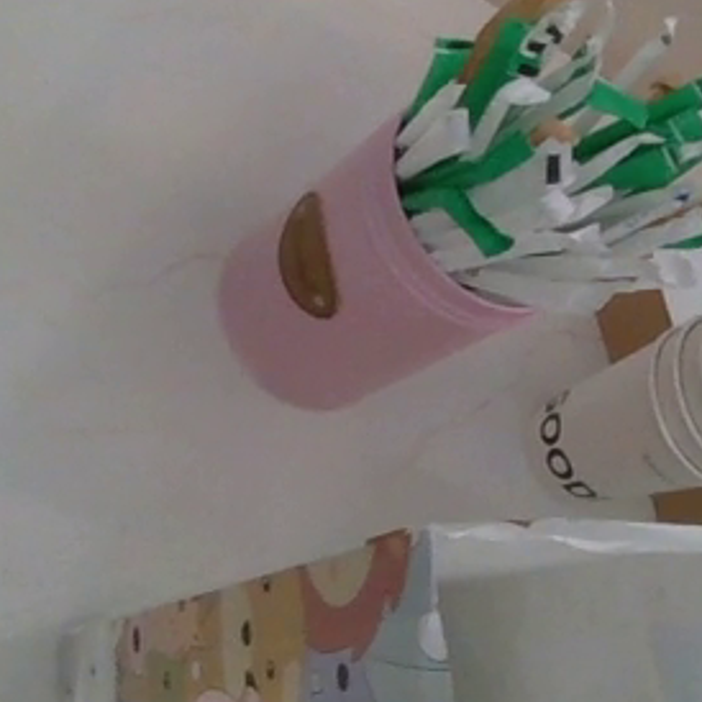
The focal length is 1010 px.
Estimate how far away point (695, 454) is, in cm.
49.7
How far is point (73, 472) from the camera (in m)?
0.44
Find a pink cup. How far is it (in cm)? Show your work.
Pixel: (385, 316)
Endpoints: (294, 208), (413, 372)
Span in the image = √((413 - 294)² + (372 - 208)²) = 203 px
True span ≈ 9.2 cm
Depth = focal length × true span / span in the image = 1010 × 9.2 / 203 = 45.8 cm
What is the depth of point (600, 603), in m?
0.31
